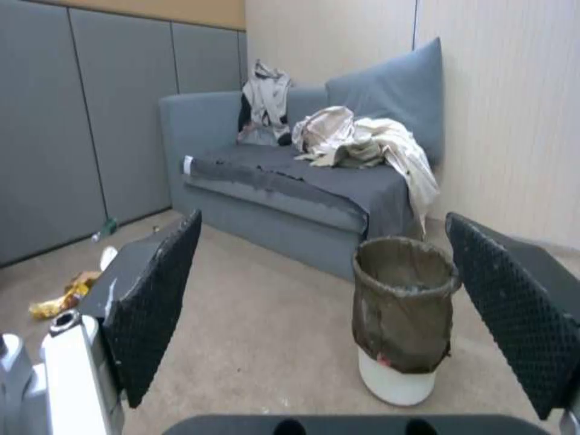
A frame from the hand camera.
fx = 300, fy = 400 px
Could you tell me the width of the trash can? Use inches. 8.9
Work out how far the trash can is from the camera's viewpoint. Use inches. 33.8
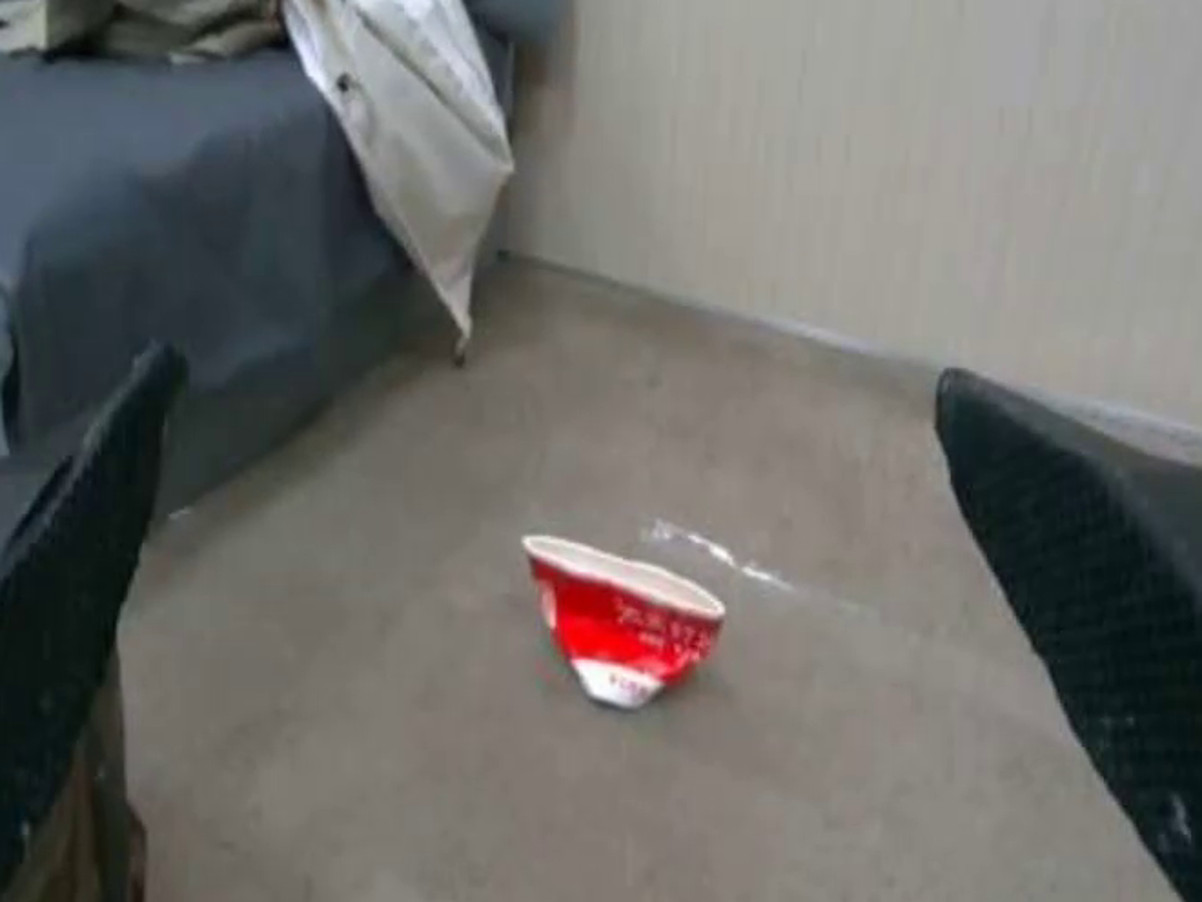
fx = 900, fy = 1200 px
Work out how far the red cup is from the camera's viewpoint. Use inches. 27.2
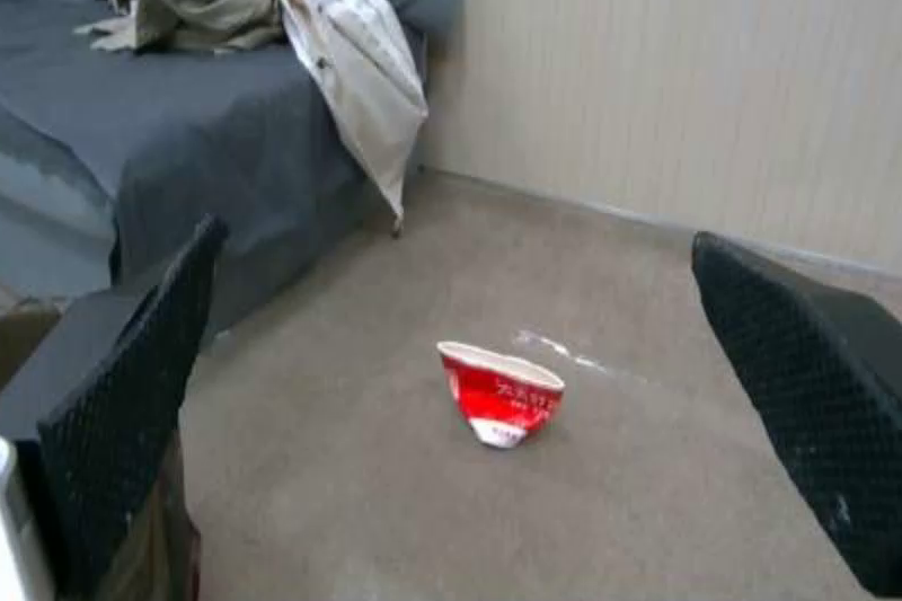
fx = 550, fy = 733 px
Work out how far the red cup is from the camera's viewpoint. Use inches. 27.0
